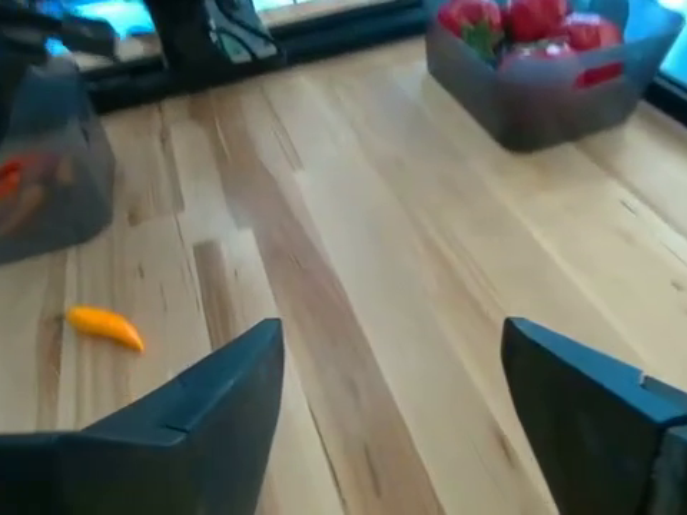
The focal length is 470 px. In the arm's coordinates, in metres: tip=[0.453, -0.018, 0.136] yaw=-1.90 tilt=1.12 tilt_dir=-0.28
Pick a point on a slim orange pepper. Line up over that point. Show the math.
Slim orange pepper: at (99, 322)
Where the gripper would land: (409, 511)
Gap right in the picture ≈ -0.180 m
Gap up in the picture ≈ 0.102 m
Picture right, in the arm's axes = (cos(yaw), sin(yaw)) = (cos(-1.90), sin(-1.90)) = (-0.323, -0.946)
Picture up, in the arm's axes = (-sin(yaw), cos(yaw)) = (0.946, -0.323)
Move = gap right × picture right + gap up × picture up = -0.180 × (-0.323, -0.946) + 0.102 × (0.946, -0.323) = (0.155, 0.137) m
New position = tip + move = (0.453, -0.018) + (0.155, 0.137) = (0.608, 0.119) m
Distance to move = √(0.155² + 0.137²) = 0.207 m
Lined up already (within 0.02 m)? 0.207 ≥ 0.02, so no
